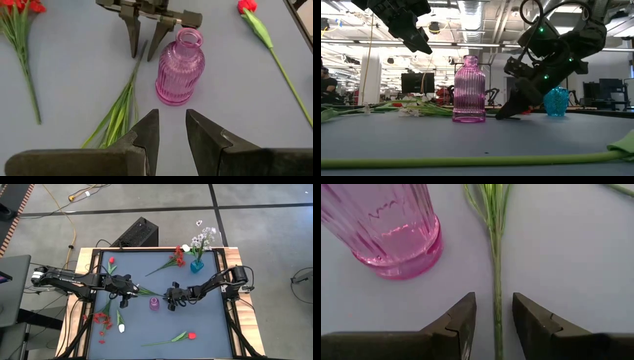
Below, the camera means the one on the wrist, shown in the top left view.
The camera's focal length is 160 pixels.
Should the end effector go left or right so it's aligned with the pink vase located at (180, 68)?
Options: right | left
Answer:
right
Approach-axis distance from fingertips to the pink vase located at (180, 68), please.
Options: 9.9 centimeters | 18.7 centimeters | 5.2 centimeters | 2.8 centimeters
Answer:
9.9 centimeters
